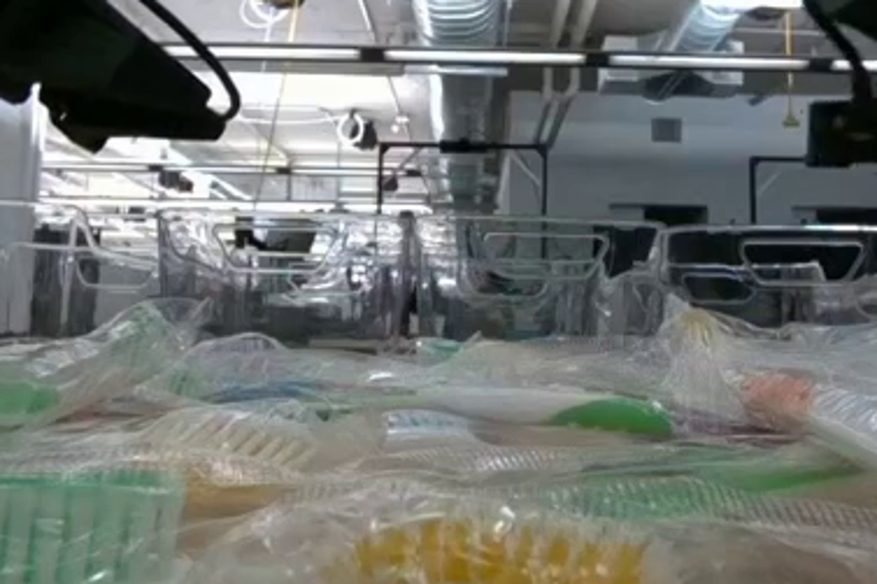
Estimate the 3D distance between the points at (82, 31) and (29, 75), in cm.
2.8
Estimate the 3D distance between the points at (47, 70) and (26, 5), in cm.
2.5
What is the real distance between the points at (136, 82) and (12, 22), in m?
0.047
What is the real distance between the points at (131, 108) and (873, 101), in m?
0.341
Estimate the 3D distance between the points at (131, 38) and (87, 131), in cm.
7.9
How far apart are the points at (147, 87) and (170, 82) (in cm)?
0.9
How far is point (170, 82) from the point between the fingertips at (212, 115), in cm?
2.8
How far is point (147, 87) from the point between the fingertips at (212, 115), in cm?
3.4
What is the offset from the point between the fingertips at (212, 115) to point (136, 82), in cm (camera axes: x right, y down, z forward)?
-2.2, -0.8, -2.9
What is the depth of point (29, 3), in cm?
29.0
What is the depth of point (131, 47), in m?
0.315
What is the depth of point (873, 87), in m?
0.337
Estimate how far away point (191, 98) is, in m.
0.323
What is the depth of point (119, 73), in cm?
31.3
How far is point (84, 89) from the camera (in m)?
0.311
